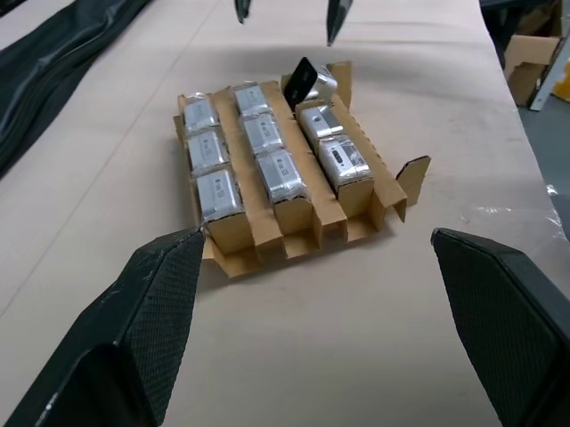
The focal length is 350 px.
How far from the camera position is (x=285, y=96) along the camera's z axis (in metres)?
0.314

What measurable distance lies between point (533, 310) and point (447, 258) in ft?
0.107

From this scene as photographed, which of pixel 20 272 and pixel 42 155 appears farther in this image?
pixel 42 155

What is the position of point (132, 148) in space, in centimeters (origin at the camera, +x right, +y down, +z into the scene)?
(-14.4, -6.6, 33.4)

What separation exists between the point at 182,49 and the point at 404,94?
0.292 metres

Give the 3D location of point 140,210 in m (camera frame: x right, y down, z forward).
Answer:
(-0.115, -0.005, 0.282)

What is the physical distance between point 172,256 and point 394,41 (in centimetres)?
43.3

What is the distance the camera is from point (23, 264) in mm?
256

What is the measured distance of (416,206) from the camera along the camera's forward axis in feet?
0.868

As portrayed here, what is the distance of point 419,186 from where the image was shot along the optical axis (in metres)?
0.253

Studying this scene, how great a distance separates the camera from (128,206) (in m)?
0.285

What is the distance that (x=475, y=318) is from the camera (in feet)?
0.259

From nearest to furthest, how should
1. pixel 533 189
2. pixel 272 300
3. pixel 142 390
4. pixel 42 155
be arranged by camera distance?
1. pixel 142 390
2. pixel 272 300
3. pixel 533 189
4. pixel 42 155

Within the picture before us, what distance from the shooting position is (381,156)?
0.987 feet

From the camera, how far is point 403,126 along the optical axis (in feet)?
1.052

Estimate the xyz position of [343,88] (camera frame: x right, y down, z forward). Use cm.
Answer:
(5.6, -12.0, 32.6)

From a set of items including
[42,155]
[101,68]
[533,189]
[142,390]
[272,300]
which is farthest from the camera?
[101,68]

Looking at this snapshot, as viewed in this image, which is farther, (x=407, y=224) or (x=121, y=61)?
(x=121, y=61)

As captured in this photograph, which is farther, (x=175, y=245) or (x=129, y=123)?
(x=129, y=123)

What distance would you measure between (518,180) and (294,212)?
184 mm

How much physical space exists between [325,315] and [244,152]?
0.135 m

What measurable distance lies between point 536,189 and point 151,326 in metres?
0.301

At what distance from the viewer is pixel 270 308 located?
22.1cm
